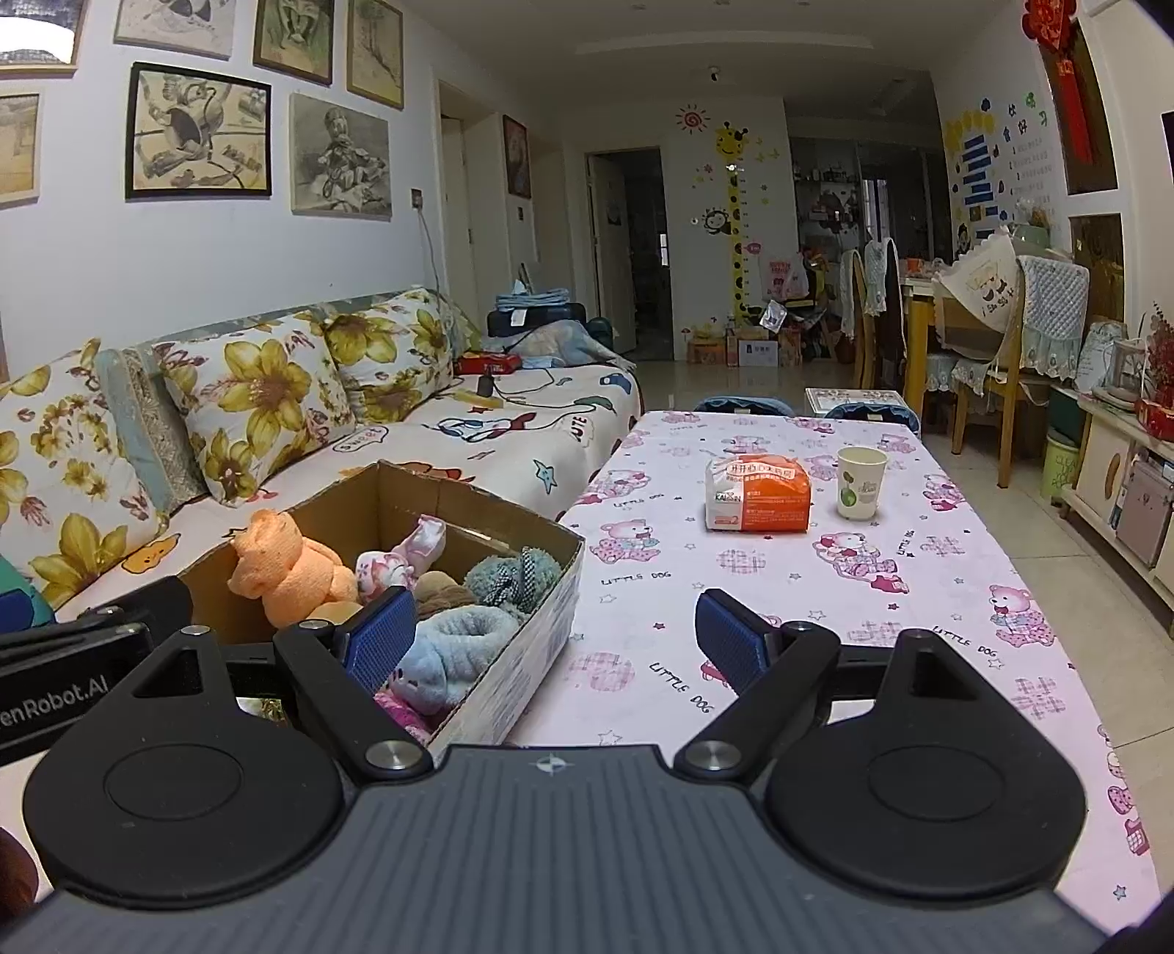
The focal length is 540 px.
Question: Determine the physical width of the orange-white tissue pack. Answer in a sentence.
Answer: The real-world width of the orange-white tissue pack is close to 70 mm.

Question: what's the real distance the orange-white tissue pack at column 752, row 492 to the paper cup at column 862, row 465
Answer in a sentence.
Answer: Between the orange-white tissue pack at column 752, row 492 and the paper cup at column 862, row 465, the distance is 116 mm.

